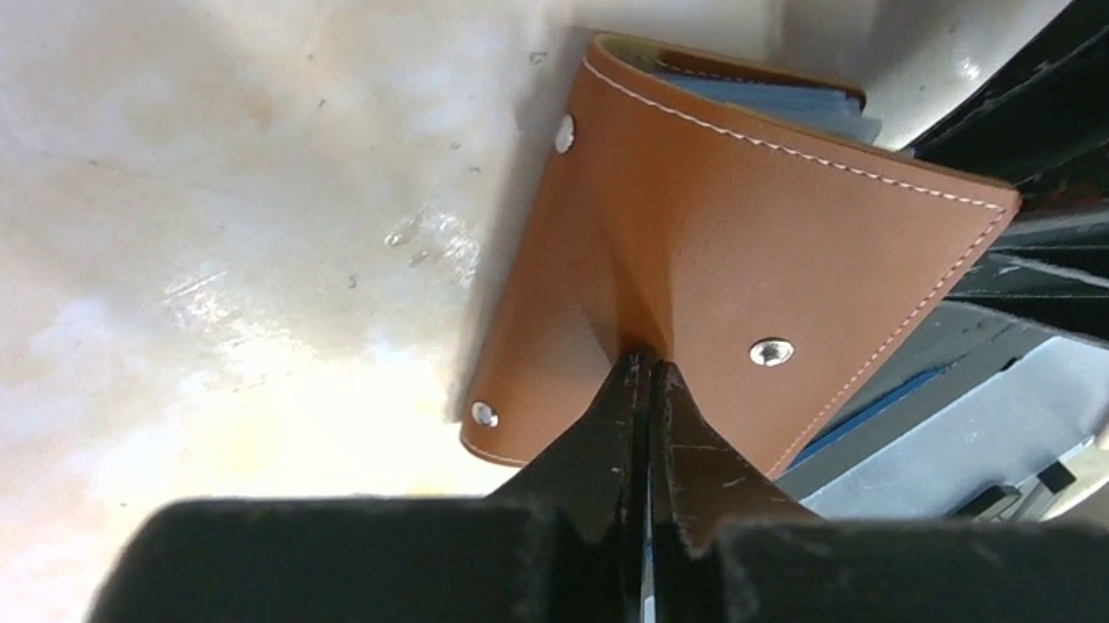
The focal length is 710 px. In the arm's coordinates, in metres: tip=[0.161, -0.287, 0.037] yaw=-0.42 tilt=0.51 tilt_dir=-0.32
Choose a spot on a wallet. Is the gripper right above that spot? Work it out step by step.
Wallet: pixel (748, 247)
Where the gripper would land: (591, 299)
Gap right in the picture ~ 0.016 m
Gap up in the picture ~ 0.037 m
Picture right, in the arm's axes = (cos(yaw), sin(yaw)) = (cos(-0.42), sin(-0.42)) = (0.913, -0.408)
Picture up, in the arm's axes = (-sin(yaw), cos(yaw)) = (0.408, 0.913)
Move = gap right * picture right + gap up * picture up = 0.016 * (0.913, -0.408) + 0.037 * (0.408, 0.913) = (0.030, 0.027) m
Target = tip + move = (0.161, -0.287) + (0.030, 0.027) = (0.191, -0.260) m
Distance to move = sqrt(0.030**2 + 0.027**2) = 0.040 m
Lined up (within 0.02 m)? 0.040 >= 0.02, so no
